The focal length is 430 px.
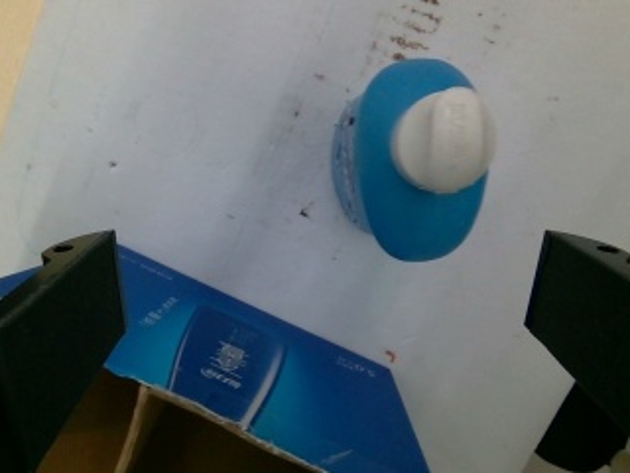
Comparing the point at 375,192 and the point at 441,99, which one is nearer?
the point at 441,99

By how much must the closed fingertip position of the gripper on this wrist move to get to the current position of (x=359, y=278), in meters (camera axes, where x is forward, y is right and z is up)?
(0.228, 0.032, -0.026)

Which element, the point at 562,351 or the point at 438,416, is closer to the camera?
the point at 562,351

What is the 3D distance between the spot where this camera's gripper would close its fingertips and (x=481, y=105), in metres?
0.071

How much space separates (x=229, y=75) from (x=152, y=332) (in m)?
0.198

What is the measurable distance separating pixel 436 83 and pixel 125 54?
0.257 metres

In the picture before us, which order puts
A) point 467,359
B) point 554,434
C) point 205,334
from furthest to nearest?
point 554,434 → point 467,359 → point 205,334

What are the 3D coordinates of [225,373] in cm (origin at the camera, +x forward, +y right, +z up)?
(21.9, -4.7, -7.1)

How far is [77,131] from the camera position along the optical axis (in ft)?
1.054

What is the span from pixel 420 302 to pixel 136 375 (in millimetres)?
229

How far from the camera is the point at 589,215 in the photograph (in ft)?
1.107

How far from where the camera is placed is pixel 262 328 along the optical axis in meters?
0.306

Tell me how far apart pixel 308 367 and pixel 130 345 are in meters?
0.117

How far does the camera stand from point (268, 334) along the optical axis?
0.986 feet

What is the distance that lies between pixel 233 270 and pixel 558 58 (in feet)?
0.949

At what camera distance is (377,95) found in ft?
0.546

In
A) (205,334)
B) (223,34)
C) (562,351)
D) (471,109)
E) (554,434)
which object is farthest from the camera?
(554,434)

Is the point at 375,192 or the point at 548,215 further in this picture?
the point at 548,215

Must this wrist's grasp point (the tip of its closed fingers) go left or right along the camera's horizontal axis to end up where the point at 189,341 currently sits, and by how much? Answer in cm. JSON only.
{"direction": "left", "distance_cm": 7.2}

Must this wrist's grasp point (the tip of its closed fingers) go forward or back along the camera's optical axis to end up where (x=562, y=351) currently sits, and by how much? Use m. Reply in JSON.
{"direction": "back", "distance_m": 0.022}

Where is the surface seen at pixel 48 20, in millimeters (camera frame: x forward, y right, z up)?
(310, -203, 164)

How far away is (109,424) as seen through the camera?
28.2 cm

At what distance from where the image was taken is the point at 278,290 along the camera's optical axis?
1.120ft

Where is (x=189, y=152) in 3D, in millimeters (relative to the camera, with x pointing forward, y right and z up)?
(325, -97, 65)

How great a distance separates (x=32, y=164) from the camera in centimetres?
32.3

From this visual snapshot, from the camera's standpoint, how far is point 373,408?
264 millimetres

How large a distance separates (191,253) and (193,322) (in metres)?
0.088
